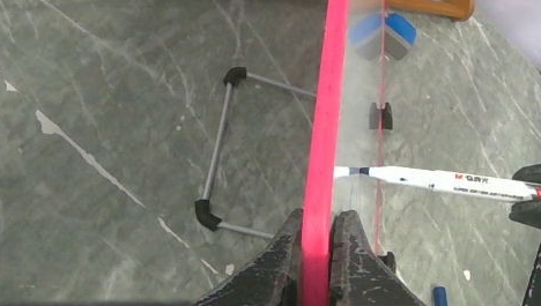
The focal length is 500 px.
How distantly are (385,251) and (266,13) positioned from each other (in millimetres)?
269

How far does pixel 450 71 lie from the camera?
2.038 feet

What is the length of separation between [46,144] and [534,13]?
0.718 m

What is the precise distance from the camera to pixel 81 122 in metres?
0.384

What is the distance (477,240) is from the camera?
49.7 cm

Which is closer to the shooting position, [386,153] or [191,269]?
[191,269]

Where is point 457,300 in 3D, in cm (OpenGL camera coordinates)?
(17.6, -14.0, -44.7)

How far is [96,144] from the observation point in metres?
0.381

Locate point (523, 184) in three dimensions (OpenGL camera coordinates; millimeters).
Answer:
(111, -14, -205)

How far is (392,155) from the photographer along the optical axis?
1.648ft

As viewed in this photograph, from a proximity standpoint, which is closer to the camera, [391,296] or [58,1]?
[391,296]

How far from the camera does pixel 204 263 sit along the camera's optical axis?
1.212 feet

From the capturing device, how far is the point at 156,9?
0.464 meters

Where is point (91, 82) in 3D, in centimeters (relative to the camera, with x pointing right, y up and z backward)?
(-13.3, 5.3, -40.3)

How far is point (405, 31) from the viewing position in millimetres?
584

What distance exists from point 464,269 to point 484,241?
5.2cm

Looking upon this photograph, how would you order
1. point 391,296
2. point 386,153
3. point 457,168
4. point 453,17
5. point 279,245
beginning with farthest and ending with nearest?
point 453,17
point 457,168
point 386,153
point 279,245
point 391,296

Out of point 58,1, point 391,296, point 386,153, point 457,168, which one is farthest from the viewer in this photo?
point 457,168

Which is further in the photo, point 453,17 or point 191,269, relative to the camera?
point 453,17

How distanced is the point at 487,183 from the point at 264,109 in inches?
10.96

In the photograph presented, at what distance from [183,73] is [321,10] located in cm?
20.2

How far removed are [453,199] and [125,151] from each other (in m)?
0.328

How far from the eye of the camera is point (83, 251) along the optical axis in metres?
0.342
